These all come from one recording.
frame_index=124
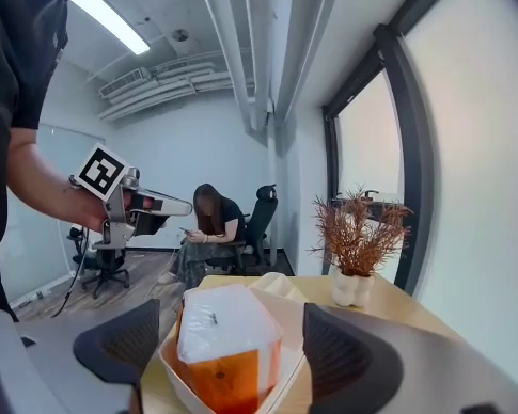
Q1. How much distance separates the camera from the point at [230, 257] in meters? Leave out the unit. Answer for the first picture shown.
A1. 1.38

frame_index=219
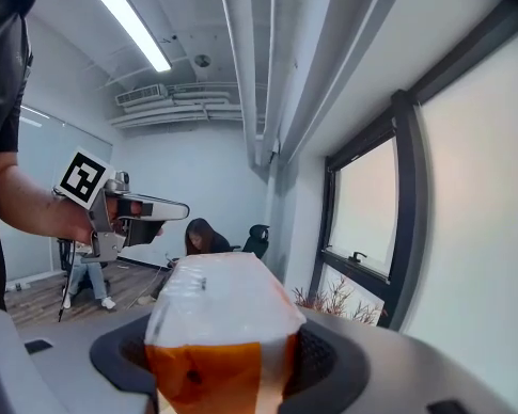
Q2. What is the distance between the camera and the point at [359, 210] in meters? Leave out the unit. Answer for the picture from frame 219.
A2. 1.04

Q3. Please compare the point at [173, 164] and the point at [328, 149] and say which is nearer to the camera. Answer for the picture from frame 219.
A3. point at [328, 149]

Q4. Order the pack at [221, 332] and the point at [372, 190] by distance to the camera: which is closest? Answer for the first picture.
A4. pack at [221, 332]

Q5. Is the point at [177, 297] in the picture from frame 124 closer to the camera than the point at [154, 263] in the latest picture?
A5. yes

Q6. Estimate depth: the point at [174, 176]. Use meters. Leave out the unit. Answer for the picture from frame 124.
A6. 2.54

